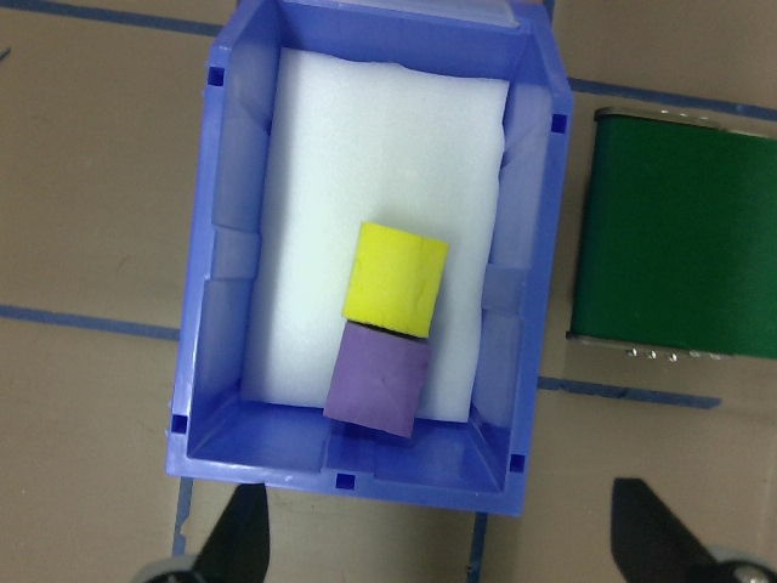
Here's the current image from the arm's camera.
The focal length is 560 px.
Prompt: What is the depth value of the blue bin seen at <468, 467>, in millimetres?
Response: 353 millimetres

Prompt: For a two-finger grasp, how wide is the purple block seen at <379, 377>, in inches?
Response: 2.2 inches

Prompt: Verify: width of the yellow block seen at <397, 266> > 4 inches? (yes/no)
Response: No

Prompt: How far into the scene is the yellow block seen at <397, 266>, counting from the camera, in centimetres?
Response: 36.4 centimetres

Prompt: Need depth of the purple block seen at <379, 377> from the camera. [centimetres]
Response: 36.3 centimetres

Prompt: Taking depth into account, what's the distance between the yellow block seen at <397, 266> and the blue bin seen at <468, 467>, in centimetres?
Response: 13.4 centimetres

